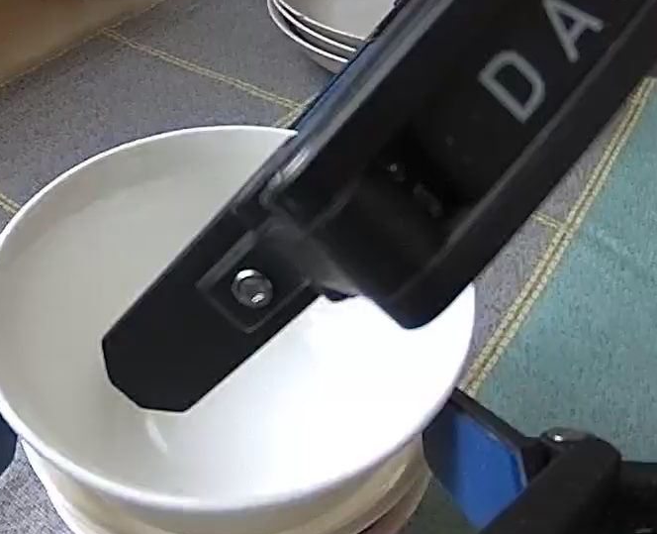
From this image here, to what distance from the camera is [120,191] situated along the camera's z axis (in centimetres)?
18.6

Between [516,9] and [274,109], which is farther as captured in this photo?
[274,109]

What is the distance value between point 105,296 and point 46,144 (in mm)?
225

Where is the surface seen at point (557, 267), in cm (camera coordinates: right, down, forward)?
(10.4, 0.1, 32.3)

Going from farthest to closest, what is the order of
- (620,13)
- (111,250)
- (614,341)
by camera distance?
(614,341)
(111,250)
(620,13)

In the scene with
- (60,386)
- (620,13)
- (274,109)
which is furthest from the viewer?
(274,109)

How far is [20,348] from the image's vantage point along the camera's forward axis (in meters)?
0.152

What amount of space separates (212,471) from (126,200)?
0.240ft

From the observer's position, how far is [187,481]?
0.162 meters

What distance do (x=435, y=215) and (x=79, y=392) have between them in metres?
0.119

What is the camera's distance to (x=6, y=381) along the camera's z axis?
0.134 metres

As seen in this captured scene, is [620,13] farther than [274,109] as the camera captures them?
No

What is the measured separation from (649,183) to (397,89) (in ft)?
1.145

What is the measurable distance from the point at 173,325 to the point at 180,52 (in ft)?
1.234

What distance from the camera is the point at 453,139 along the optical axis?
0.214 feet

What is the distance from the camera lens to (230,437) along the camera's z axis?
17.4 centimetres

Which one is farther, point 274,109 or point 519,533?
point 274,109

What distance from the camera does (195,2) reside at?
1.606 feet

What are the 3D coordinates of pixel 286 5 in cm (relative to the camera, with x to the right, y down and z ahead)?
(-2.1, -14.5, 39.1)

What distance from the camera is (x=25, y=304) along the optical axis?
0.160m

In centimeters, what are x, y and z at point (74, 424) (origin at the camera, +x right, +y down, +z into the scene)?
(-5.5, 3.5, 15.3)

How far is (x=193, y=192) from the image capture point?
0.636 ft

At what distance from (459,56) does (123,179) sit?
0.139m
